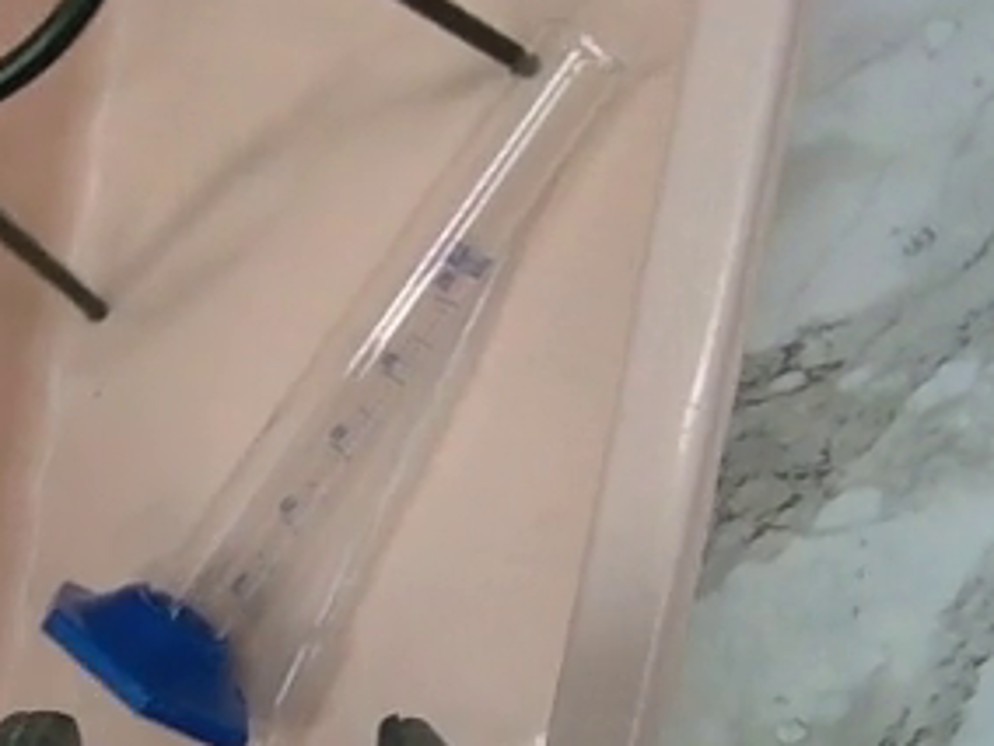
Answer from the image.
length (the blue hexagonal cap)	5.1 centimetres
